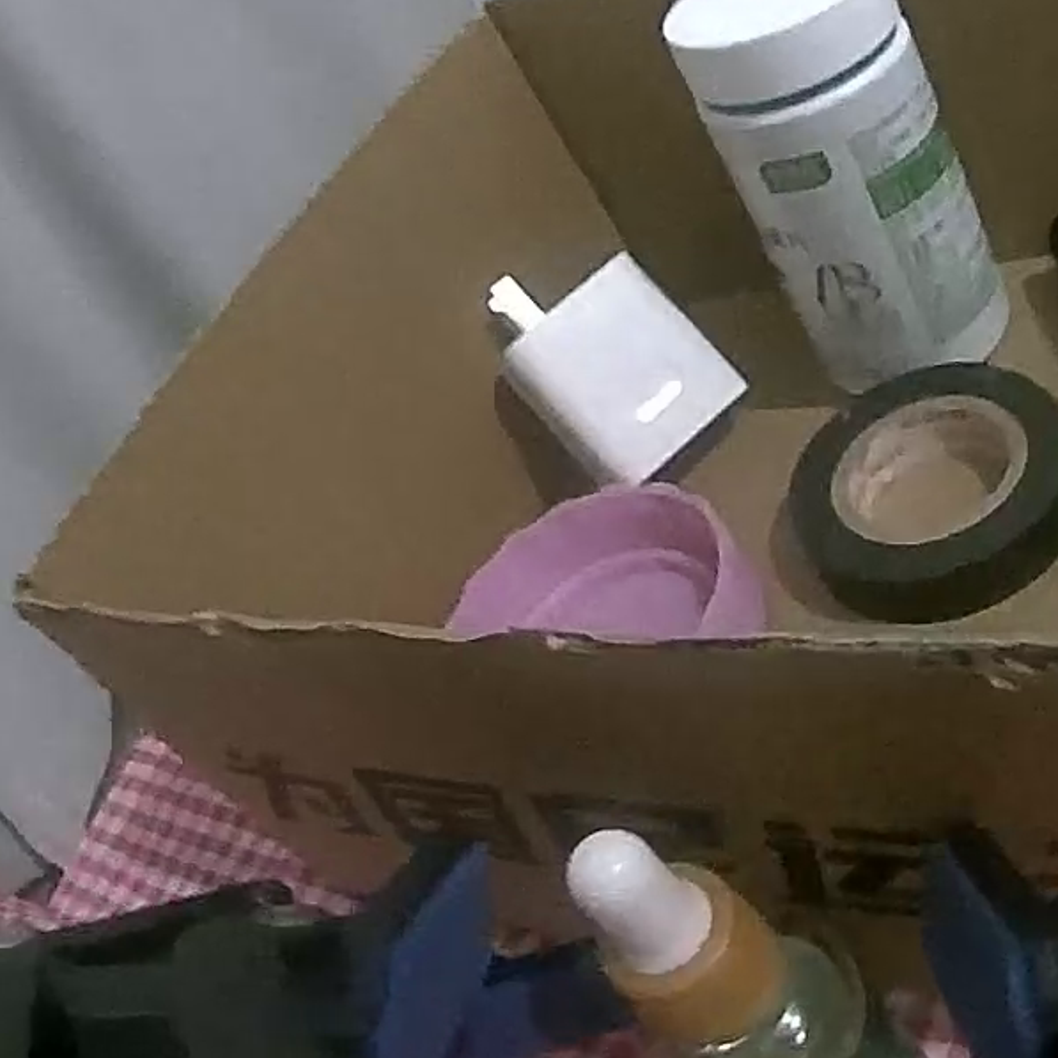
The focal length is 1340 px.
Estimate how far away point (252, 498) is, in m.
0.261
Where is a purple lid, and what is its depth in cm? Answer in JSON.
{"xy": [617, 575], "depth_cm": 30.7}
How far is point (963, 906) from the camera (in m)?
0.110
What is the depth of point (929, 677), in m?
0.135
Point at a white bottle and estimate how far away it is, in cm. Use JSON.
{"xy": [847, 167], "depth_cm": 27.3}
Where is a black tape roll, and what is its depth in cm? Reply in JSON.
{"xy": [936, 486], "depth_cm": 29.0}
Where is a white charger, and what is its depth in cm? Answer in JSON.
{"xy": [617, 371], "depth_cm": 31.3}
